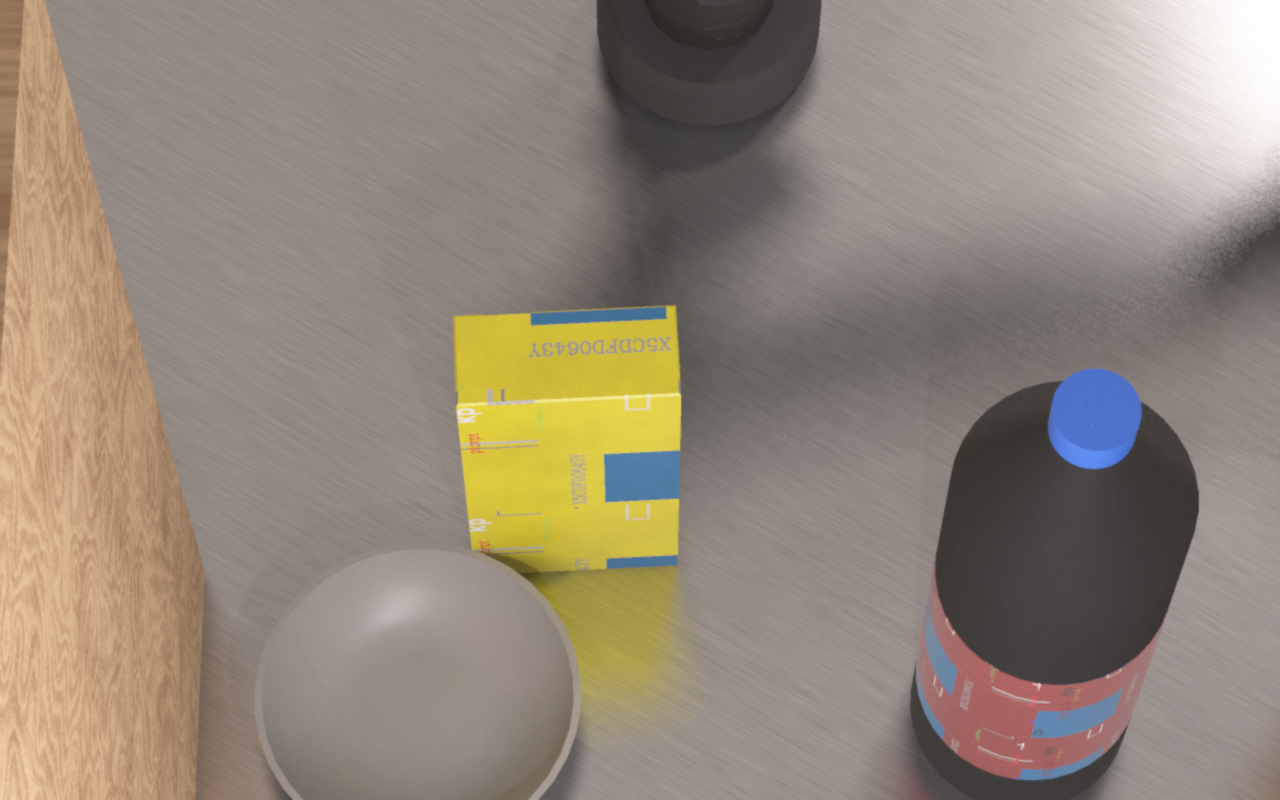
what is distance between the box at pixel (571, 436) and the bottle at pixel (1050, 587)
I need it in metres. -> Straight line: 0.22 meters.
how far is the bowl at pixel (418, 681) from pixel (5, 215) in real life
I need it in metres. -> Estimated: 0.53 meters.
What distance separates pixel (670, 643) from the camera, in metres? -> Roughly 1.68 meters from the viewpoint.
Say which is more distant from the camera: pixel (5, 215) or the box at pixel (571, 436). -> The box at pixel (571, 436).
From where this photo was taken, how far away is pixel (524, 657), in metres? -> Somewhere near 1.66 meters.
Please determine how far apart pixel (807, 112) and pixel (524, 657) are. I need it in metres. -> 0.28 meters or so.
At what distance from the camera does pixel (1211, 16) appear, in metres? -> I'd say 1.79 meters.
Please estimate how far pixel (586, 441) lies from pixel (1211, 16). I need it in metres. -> The distance is about 0.40 meters.
